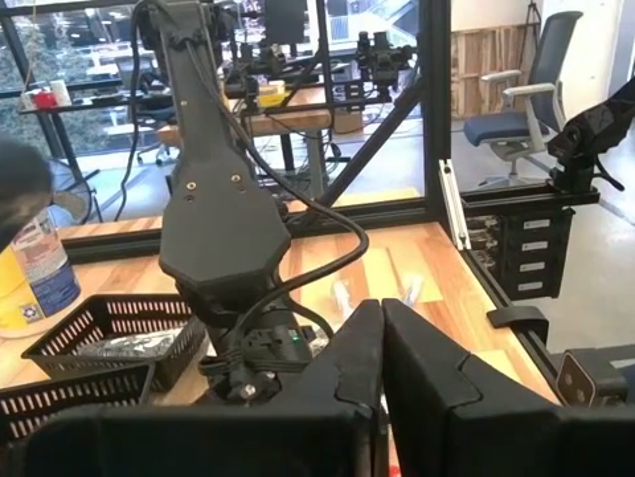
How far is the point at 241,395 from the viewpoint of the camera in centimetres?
23.1

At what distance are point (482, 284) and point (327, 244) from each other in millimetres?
258

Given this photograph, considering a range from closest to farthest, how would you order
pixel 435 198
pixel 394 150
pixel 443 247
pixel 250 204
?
pixel 250 204
pixel 443 247
pixel 435 198
pixel 394 150

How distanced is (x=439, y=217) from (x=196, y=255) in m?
0.55

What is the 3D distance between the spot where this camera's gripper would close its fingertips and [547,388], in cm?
34.7

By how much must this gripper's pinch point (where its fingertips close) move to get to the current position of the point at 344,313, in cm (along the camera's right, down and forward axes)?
(1.6, 7.1, 41.4)

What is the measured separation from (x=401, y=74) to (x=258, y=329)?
5.818ft

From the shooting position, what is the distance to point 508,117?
2.57m

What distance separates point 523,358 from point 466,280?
0.509 feet

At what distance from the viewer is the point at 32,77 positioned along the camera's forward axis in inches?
169.21

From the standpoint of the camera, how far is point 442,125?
65.6cm

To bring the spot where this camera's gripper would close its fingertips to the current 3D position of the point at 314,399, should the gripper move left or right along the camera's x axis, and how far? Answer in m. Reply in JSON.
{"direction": "left", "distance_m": 0.018}

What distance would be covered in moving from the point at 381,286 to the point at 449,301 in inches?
3.65

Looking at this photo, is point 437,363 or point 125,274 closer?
point 437,363

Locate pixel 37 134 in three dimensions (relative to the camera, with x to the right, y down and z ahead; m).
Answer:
(-2.761, -1.028, 4.416)

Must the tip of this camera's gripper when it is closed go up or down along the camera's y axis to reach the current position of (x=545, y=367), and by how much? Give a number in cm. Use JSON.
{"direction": "down", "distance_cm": 10.4}

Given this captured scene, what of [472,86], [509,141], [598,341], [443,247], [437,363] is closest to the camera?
[437,363]

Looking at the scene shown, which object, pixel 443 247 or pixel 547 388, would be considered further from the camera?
pixel 443 247

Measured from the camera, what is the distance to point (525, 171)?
300.0 centimetres

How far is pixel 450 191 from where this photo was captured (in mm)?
662

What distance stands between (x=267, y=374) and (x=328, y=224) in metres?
0.50

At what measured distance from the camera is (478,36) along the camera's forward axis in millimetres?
4592

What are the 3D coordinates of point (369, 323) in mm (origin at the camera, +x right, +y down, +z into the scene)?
(11, 17, 87)

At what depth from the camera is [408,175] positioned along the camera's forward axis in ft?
11.08

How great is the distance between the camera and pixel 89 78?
4.29 meters

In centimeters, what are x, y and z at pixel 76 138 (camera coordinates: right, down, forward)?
(-237.2, -98.5, 437.9)

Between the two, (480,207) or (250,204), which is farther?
(480,207)
